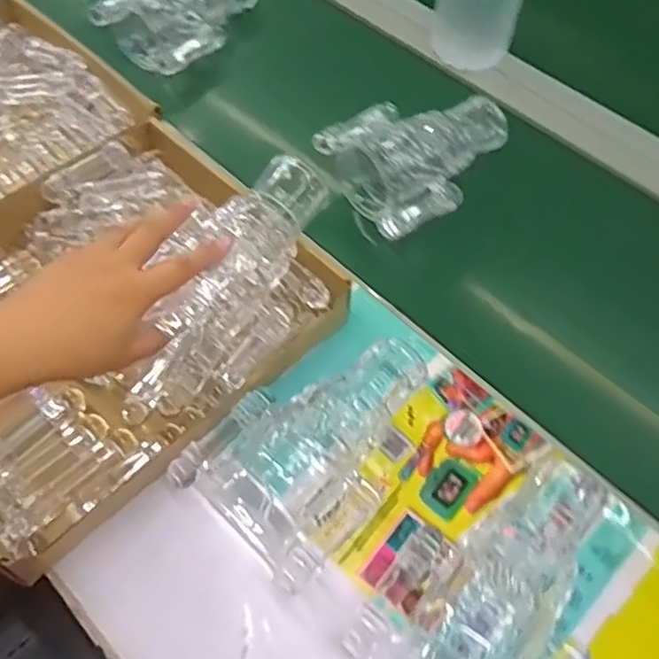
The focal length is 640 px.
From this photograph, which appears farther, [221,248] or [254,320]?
[254,320]

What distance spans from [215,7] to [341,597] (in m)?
0.667

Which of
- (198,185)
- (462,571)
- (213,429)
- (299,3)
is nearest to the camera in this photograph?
(462,571)

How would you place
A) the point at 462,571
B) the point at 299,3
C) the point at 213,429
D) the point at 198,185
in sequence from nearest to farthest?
the point at 462,571 → the point at 213,429 → the point at 198,185 → the point at 299,3

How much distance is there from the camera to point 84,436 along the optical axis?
1.571ft

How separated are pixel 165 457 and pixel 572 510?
28.0 centimetres

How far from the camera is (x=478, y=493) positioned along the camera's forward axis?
0.479 metres

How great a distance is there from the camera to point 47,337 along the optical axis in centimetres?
40.5

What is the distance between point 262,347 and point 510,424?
20.6 centimetres

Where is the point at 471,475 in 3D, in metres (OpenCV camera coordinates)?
(0.108, 0.111, 0.487)

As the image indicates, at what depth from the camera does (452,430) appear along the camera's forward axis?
50.5 cm

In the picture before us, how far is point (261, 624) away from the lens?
1.398 feet

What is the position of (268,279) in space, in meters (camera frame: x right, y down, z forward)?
(-0.047, -0.039, 0.495)

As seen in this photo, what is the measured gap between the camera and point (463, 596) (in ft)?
1.345

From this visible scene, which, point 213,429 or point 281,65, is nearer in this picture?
point 213,429

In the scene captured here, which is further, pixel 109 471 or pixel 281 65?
pixel 281 65

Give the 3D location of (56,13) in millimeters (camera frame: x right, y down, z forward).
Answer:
(-395, -456, 927)

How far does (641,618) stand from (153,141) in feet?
1.839

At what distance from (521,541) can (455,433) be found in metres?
0.104

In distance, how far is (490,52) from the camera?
0.762 meters

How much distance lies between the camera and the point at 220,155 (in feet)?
2.475

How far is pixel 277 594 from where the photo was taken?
0.433 metres

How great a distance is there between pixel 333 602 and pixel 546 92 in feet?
2.059
